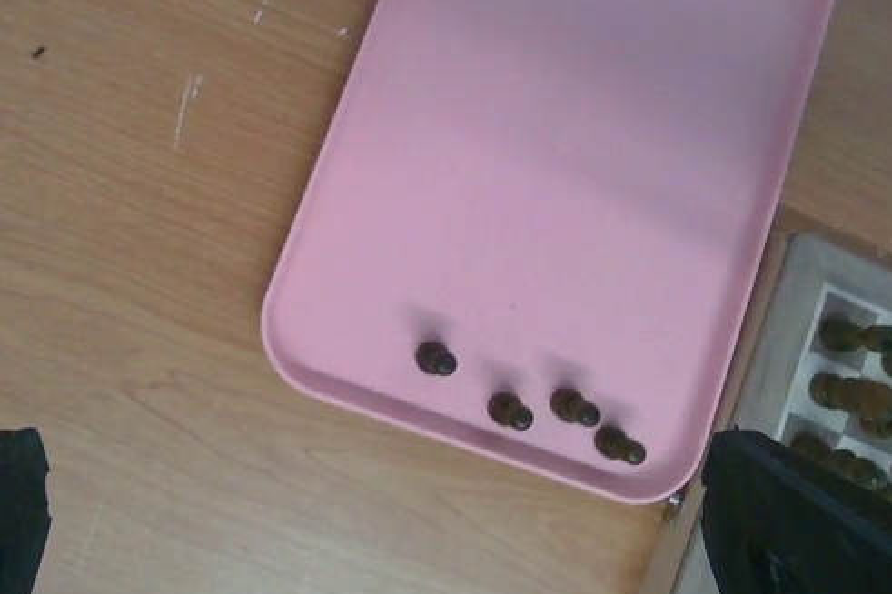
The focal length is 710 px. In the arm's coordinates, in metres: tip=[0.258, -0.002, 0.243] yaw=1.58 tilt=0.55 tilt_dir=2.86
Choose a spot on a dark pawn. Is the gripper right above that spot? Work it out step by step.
Dark pawn: pixel (569, 405)
Where the gripper would land: (288, 342)
Error right in the picture ≈ 0.130 m
Error up in the picture ≈ -0.030 m
Picture right, in the arm's axes = (cos(yaw), sin(yaw)) = (cos(1.58), sin(1.58)) = (-0.009, 1.000)
Picture up, in the arm's axes = (-sin(yaw), cos(yaw)) = (-1.000, -0.009)
Move = error right × picture right + error up × picture up = 0.130 × (-0.009, 1.000) + (-0.030) × (-1.000, -0.009) = (0.029, 0.130) m
Goal = tip + move = (0.258, -0.002) + (0.029, 0.130) = (0.287, 0.128) m
Distance to move = √(0.029² + 0.130²) = 0.133 m
Lined up (within 0.02 m)? 0.133 ≥ 0.02, so no
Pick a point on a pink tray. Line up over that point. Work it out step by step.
Pink tray: pixel (545, 186)
Where the gripper would land: (288, 342)
Error right in the picture ≈ 0.123 m
Error up in the picture ≈ 0.074 m
Picture right, in the arm's axes = (cos(yaw), sin(yaw)) = (cos(1.58), sin(1.58)) = (-0.009, 1.000)
Picture up, in the arm's axes = (-sin(yaw), cos(yaw)) = (-1.000, -0.009)
Move = error right × picture right + error up × picture up = 0.123 × (-0.009, 1.000) + 0.074 × (-1.000, -0.009) = (-0.075, 0.122) m
Goal = tip + move = (0.258, -0.002) + (-0.075, 0.122) = (0.183, 0.120) m
Distance to move = √((-0.075)² + 0.122²) = 0.143 m
Lined up before moving (within 0.02 m)? 0.143 ≥ 0.02, so no
